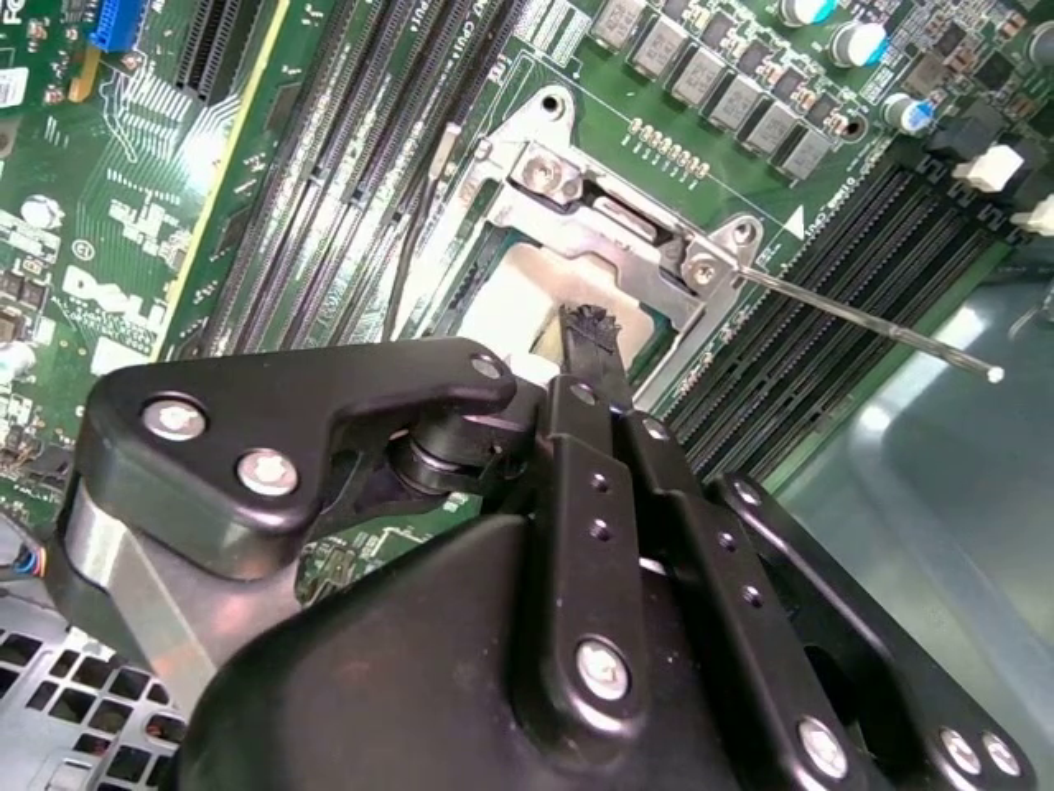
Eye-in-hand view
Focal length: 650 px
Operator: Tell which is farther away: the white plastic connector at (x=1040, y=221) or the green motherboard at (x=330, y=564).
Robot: The green motherboard.
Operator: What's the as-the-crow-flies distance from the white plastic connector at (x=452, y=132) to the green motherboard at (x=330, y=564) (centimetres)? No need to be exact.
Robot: 14 centimeters.
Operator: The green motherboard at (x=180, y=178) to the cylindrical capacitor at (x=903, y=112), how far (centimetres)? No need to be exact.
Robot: 16 centimeters.
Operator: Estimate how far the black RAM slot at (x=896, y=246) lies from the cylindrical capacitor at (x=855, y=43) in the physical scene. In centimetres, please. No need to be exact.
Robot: 5 centimeters.
